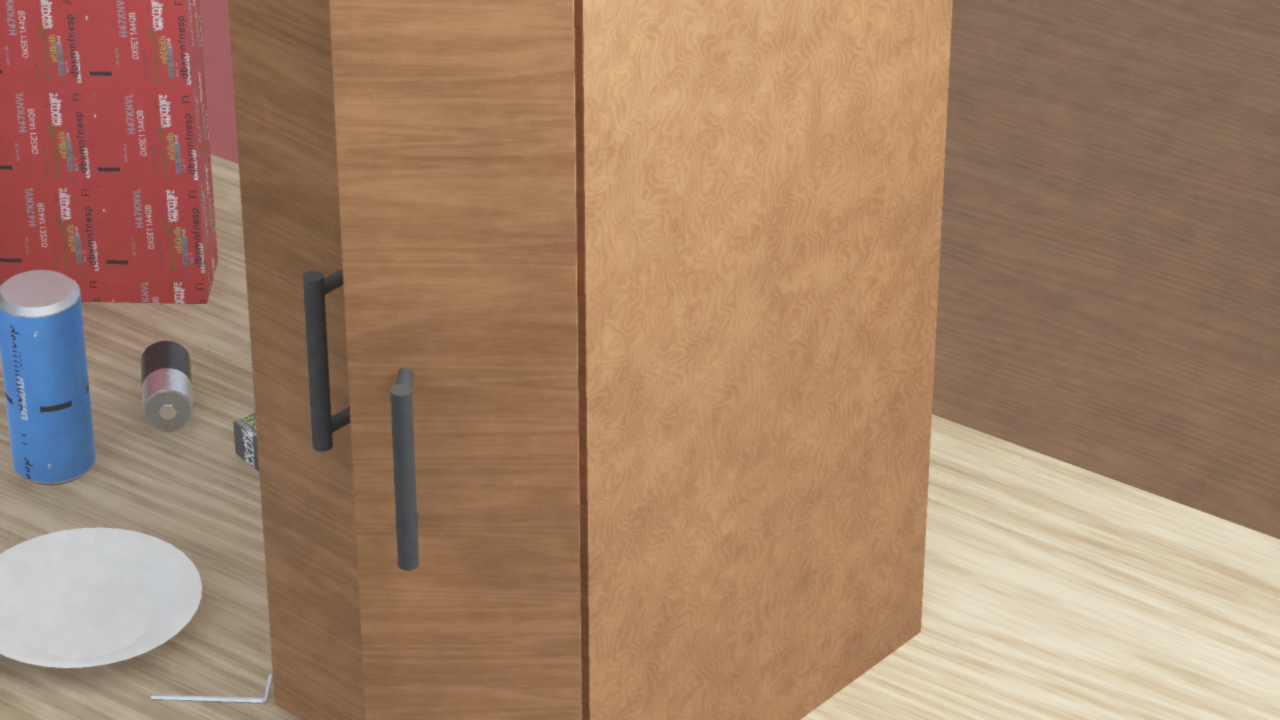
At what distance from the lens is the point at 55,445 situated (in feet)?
7.815

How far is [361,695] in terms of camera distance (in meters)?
2.141

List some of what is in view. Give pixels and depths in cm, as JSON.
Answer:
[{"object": "plate", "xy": [93, 597], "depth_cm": 229.4}, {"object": "hex key", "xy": [219, 699], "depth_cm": 221.2}]

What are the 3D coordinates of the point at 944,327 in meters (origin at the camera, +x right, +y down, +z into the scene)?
(0.338, -0.036, 4.166)

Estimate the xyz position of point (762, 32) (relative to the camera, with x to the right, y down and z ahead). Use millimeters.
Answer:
(62, -167, 1914)

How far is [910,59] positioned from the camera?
202.9cm

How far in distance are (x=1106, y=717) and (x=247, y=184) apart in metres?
0.602

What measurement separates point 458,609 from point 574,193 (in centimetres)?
26.1

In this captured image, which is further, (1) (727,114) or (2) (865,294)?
(2) (865,294)

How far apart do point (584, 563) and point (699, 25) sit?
0.298m

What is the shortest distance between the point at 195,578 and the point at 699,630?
0.366 m

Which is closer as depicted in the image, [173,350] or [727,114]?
[727,114]

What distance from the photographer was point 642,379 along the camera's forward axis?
1.946 meters

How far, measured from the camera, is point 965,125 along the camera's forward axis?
14.935ft

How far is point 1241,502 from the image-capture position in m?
3.880

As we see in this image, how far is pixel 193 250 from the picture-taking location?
2.564m

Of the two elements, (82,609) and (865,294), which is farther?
(82,609)

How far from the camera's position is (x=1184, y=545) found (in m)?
2.347
